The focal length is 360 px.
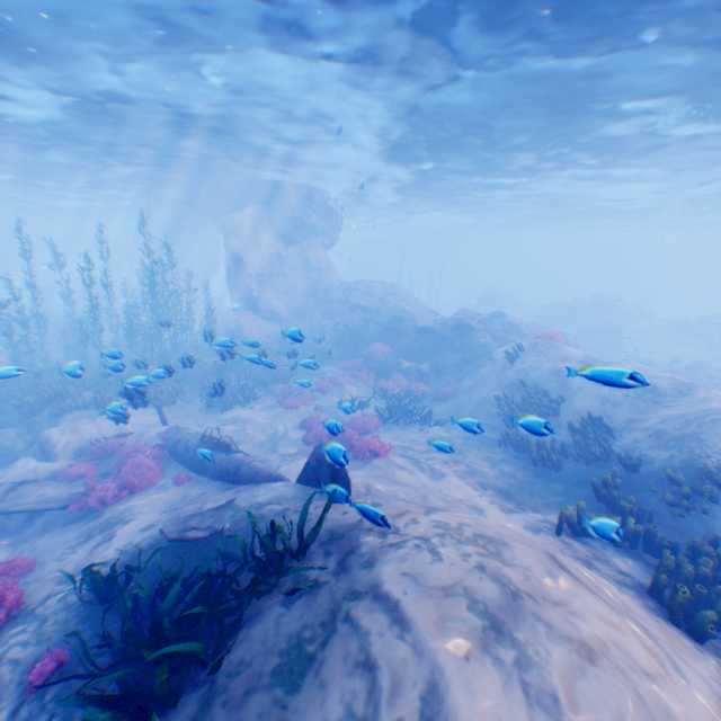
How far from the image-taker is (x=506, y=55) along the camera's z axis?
11031mm

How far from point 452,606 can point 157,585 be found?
179 inches

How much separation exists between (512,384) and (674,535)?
28.6 feet

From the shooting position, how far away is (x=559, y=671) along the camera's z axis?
2844 millimetres

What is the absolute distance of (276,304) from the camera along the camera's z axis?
25938 mm

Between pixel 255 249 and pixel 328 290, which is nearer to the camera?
pixel 255 249

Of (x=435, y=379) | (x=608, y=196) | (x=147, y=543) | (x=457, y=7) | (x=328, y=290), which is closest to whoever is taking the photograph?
(x=147, y=543)

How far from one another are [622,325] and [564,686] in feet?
119

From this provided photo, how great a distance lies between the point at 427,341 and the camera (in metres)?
20.9

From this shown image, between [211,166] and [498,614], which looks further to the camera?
[211,166]

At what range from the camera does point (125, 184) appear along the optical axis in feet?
95.6

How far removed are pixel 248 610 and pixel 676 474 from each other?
8.69 m

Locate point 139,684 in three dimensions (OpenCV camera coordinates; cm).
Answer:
(-229, 336, 373)

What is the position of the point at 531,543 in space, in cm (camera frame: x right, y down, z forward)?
(228, 244, 481)

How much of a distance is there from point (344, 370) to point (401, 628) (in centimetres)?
1769

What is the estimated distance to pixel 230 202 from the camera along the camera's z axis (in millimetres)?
28250

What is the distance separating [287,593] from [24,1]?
48.9ft

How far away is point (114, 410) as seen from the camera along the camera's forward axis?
31.1ft

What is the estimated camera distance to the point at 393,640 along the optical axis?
9.98ft

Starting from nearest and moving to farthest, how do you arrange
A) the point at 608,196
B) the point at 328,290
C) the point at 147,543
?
the point at 147,543 < the point at 328,290 < the point at 608,196

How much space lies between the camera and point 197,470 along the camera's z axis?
1090 cm

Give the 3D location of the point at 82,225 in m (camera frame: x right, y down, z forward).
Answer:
(-46.22, -22.41, 60.00)

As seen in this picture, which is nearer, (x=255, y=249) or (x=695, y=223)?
(x=255, y=249)
